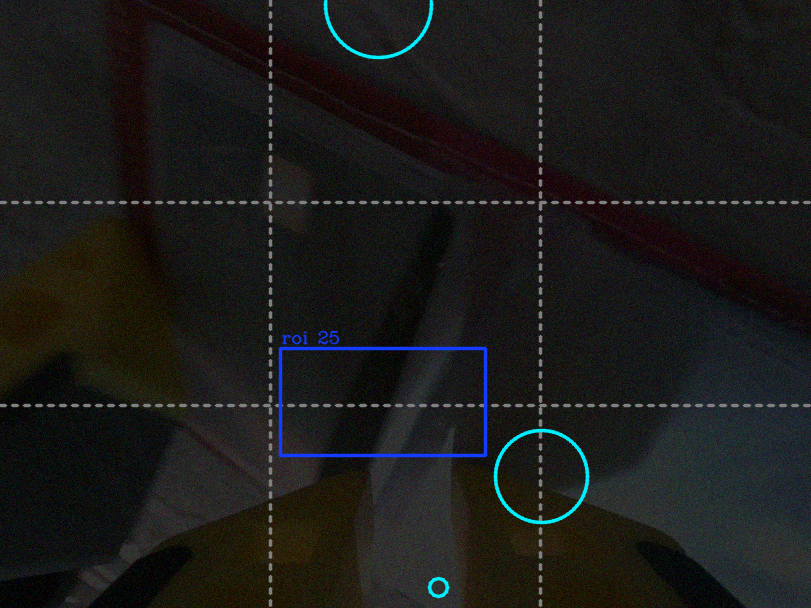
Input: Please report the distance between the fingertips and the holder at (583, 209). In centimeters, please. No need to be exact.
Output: 6 centimeters
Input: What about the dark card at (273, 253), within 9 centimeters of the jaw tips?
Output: yep
